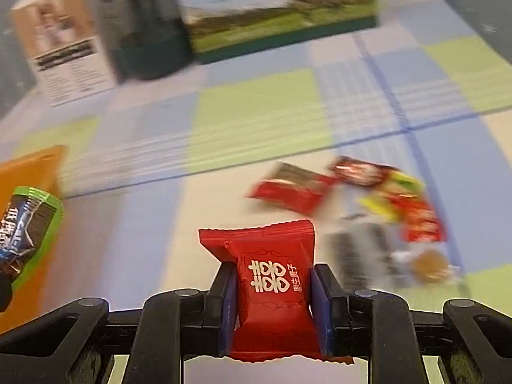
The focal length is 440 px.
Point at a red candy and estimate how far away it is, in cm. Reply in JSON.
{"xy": [273, 256], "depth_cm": 14.1}
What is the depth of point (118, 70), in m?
0.674
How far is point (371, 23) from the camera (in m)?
0.613
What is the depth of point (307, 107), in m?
0.482
